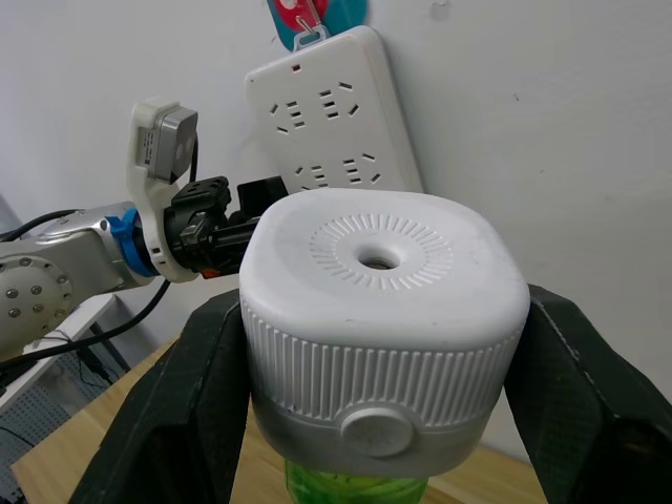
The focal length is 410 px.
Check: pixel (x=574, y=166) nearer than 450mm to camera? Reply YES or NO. YES.
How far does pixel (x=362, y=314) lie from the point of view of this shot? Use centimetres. 6.7cm.
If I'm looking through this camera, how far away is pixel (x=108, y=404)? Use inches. 22.3in.
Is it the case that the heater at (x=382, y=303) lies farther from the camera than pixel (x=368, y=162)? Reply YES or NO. NO.
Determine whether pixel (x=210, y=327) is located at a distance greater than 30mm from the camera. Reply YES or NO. YES.
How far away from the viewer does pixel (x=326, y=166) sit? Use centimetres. 26.6cm.
